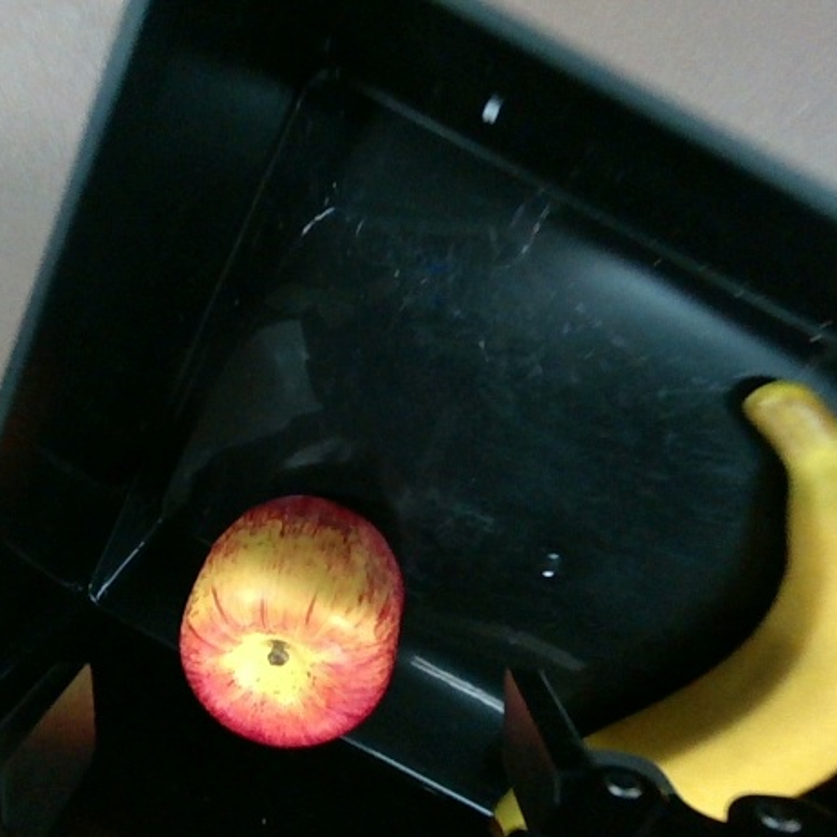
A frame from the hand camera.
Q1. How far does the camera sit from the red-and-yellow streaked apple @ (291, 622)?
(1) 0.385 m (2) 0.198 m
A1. (2) 0.198 m

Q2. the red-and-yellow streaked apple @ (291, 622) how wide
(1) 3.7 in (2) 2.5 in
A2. (2) 2.5 in

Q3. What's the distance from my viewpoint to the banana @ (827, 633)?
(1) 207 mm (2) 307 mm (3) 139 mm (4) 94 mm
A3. (1) 207 mm

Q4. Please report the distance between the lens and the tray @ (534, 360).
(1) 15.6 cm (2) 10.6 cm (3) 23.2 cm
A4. (3) 23.2 cm

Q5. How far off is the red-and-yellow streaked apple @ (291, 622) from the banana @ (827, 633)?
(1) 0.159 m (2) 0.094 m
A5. (1) 0.159 m

